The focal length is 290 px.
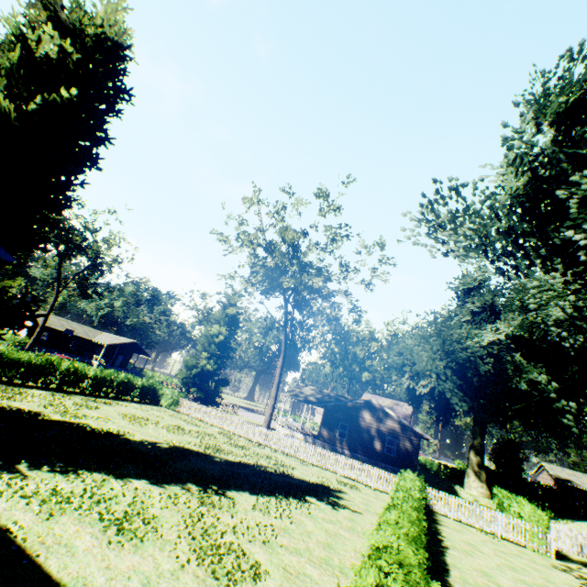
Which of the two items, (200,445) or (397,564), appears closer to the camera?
(397,564)

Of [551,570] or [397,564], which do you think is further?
[551,570]

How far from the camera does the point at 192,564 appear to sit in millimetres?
6695

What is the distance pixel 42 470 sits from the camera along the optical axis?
9016 mm

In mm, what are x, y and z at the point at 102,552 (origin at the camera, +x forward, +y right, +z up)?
(6199, -4039, -5473)

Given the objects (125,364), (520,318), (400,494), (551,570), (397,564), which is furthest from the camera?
(125,364)

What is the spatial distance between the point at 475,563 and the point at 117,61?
29.1m

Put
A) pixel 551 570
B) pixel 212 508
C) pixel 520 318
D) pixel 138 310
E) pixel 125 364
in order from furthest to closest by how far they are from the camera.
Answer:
pixel 138 310, pixel 125 364, pixel 520 318, pixel 551 570, pixel 212 508

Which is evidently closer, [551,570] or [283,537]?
[283,537]

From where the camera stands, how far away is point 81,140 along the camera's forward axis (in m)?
14.1

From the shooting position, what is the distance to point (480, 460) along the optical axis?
33250mm

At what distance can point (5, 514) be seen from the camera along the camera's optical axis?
648 cm

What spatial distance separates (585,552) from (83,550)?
24.4m

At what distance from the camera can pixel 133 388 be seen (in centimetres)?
2798

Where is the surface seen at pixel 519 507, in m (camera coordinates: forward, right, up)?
(18.06, 13.91, -13.18)

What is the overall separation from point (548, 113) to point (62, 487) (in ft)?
59.2

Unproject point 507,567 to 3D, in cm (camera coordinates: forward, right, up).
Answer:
(1298, 947, -1210)

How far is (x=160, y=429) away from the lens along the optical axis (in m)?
19.3

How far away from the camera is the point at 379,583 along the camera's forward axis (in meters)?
4.82

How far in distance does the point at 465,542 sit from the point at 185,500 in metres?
14.3

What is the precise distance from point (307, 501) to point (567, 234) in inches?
573

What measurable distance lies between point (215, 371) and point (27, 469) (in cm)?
2852

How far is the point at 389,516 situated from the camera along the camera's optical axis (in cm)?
830
